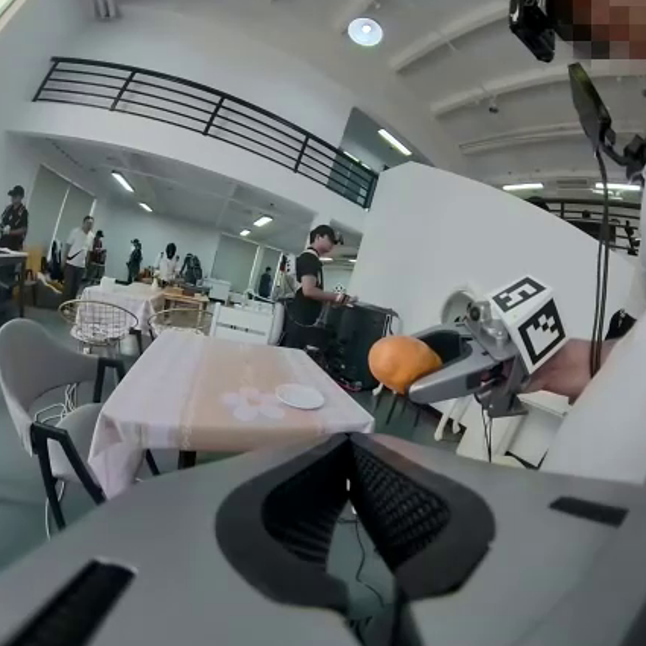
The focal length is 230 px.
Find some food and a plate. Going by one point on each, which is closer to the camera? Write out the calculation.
Food: pixel (399, 362), depth ≈ 22.5 cm
Plate: pixel (300, 399), depth ≈ 66.4 cm
Comparison: 22.5 < 66.4
Answer: food
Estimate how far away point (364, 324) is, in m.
2.760
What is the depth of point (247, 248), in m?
6.197
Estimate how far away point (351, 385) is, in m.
2.764
